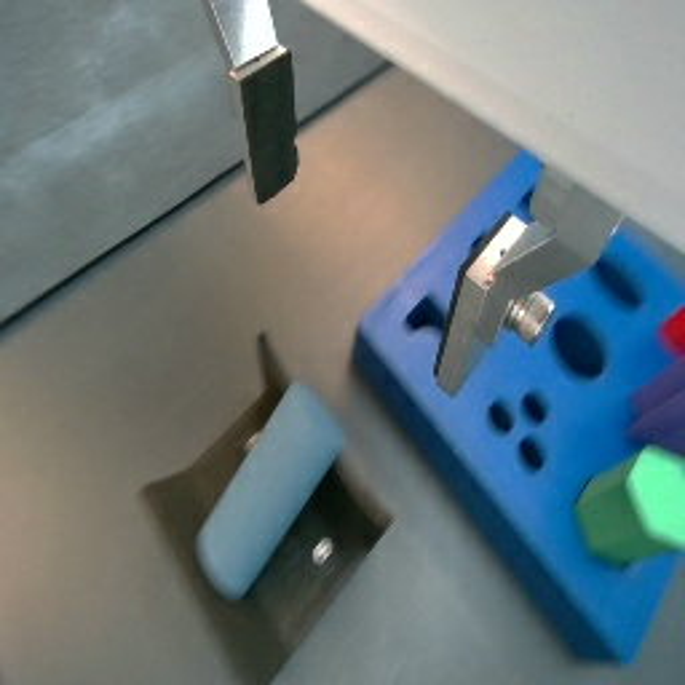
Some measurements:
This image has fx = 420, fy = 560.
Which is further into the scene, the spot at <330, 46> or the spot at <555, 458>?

The spot at <330, 46>

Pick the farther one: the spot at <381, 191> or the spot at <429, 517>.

The spot at <381, 191>

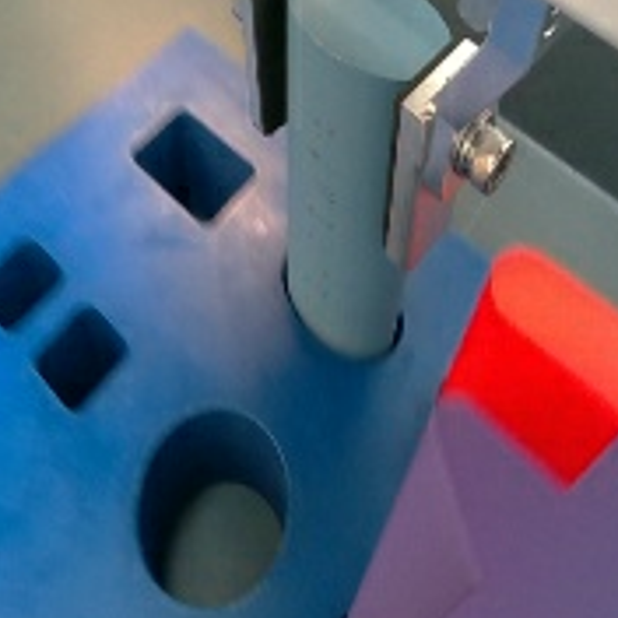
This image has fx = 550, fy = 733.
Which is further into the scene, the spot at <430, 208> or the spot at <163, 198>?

The spot at <163, 198>

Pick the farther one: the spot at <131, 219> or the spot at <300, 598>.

The spot at <131, 219>

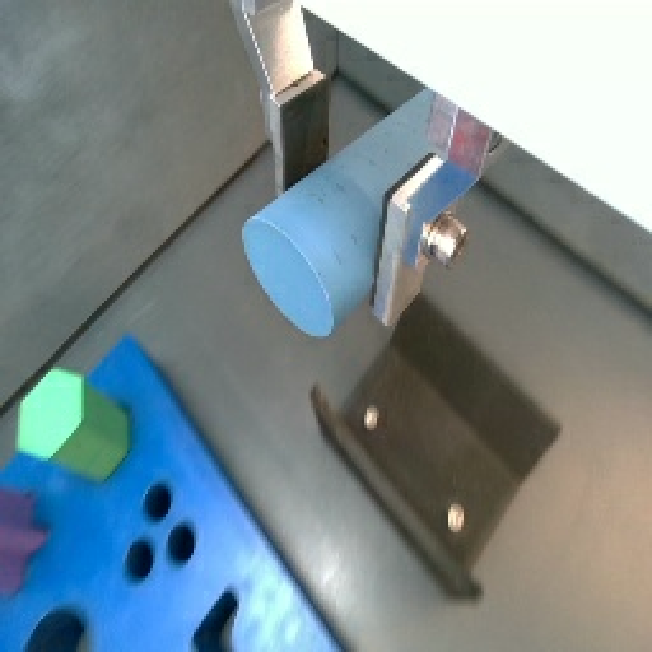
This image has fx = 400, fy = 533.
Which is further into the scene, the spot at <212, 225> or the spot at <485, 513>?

The spot at <212, 225>

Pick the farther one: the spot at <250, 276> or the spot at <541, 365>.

The spot at <250, 276>

